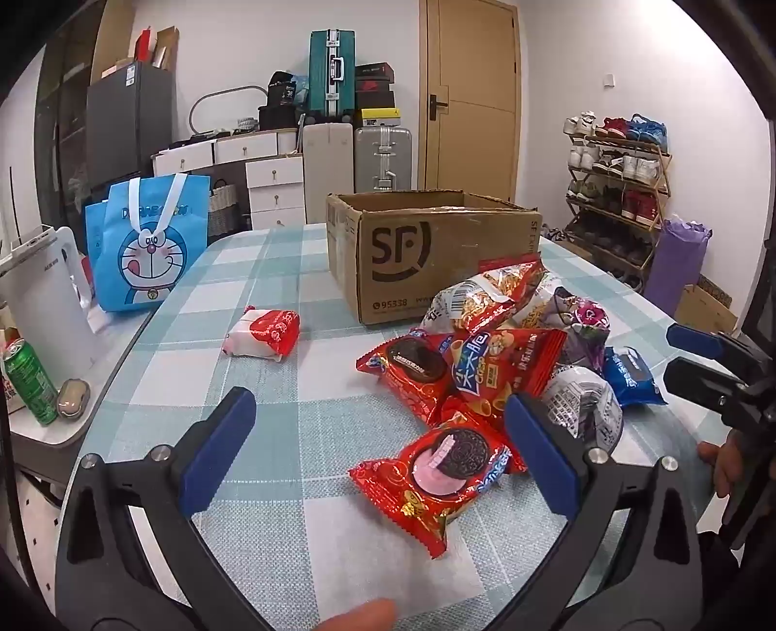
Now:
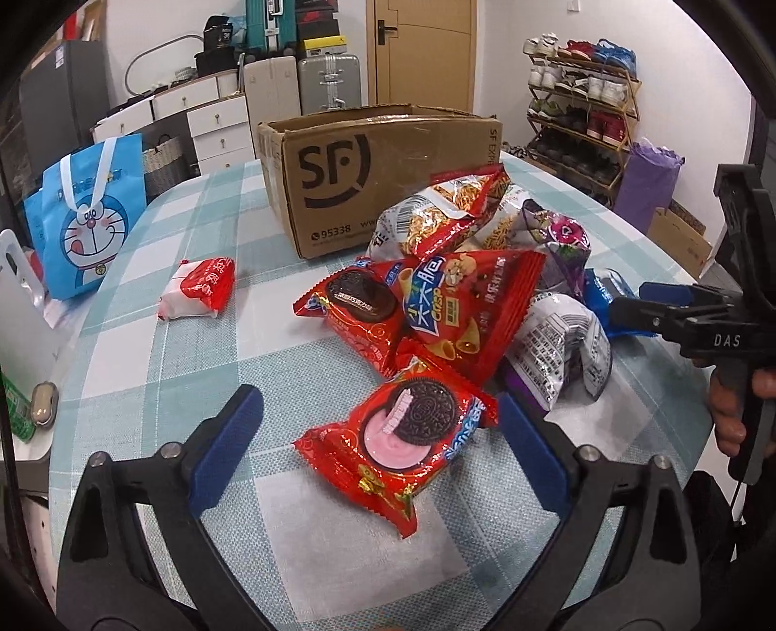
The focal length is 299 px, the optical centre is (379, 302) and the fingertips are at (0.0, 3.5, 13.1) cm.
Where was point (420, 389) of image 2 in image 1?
[461, 436]
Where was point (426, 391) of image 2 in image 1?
[466, 437]
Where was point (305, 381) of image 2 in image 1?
[359, 425]
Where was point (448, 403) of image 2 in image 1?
[482, 448]
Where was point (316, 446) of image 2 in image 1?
[368, 475]
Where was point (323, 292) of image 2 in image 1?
[384, 354]
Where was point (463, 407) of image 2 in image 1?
[494, 453]
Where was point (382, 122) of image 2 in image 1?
[443, 212]
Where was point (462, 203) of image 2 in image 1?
[505, 289]
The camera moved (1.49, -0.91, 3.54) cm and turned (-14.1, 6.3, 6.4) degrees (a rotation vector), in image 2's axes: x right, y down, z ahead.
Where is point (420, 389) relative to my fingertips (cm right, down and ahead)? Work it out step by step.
Match in image 1: (461, 436)
Lens distortion: too large to triangulate
Depth by eye ~ 13.0 cm
Right of the camera = (x - centre x) * depth / focal length = (420 - 379) * 13.0 / 299 = 1.8 cm
Down from the camera = (y - centre y) * depth / focal length = (389 - 302) * 13.0 / 299 = 3.8 cm
Offset = (right, down, depth) - fingertips = (1.8, 3.8, 13.0) - (0.0, 3.5, 13.1) = (1.8, 0.3, -0.1) cm
Between the fingers? yes
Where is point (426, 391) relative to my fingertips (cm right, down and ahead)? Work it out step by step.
Match in image 1: (466, 437)
Lens distortion: too large to triangulate
Depth by eye ~ 12.9 cm
Right of the camera ~ 2.1 cm
Down from the camera ~ 4.0 cm
Offset = (right, down, depth) - fingertips = (2.1, 4.0, 12.9) - (0.0, 3.5, 13.1) = (2.1, 0.5, -0.2) cm
Between the fingers? maybe
